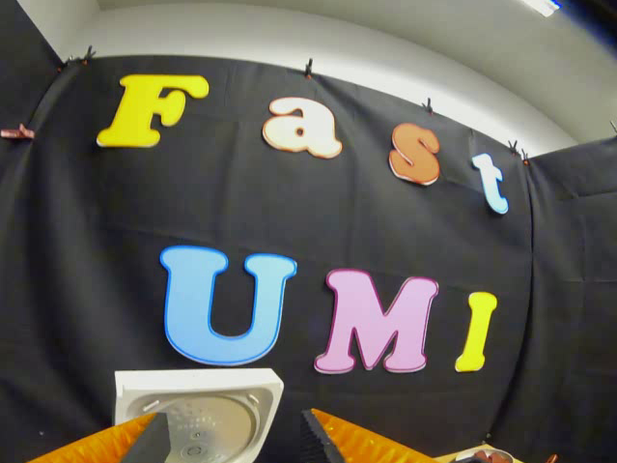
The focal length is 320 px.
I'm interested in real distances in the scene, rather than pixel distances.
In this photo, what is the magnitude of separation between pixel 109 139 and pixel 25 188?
0.280m

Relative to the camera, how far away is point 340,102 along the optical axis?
0.948 m

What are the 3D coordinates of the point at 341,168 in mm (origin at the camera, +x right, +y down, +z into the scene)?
(98, -202, 862)

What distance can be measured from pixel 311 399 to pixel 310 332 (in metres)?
0.202

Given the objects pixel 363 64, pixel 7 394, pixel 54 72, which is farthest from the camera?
pixel 363 64

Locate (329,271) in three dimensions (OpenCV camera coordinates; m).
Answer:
(0.055, 0.111, 0.770)

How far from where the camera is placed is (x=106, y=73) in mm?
732

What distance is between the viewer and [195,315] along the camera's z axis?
0.633m

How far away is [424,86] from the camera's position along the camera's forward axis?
3.807ft

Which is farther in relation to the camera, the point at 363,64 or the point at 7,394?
the point at 363,64

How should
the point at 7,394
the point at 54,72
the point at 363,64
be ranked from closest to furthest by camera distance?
the point at 7,394 → the point at 54,72 → the point at 363,64

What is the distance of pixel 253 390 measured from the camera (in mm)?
341

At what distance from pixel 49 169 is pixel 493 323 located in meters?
1.430

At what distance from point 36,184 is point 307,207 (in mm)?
734

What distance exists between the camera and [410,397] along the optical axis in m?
0.700

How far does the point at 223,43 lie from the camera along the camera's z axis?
0.931 metres

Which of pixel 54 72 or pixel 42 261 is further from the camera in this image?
pixel 54 72

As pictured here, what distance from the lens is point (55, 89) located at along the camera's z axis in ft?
2.123

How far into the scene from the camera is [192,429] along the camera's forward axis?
298 mm

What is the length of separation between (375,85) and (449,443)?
4.618ft

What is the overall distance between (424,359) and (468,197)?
617 millimetres

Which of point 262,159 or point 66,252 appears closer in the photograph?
point 66,252

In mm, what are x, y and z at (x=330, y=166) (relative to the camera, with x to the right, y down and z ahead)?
(68, -206, 853)
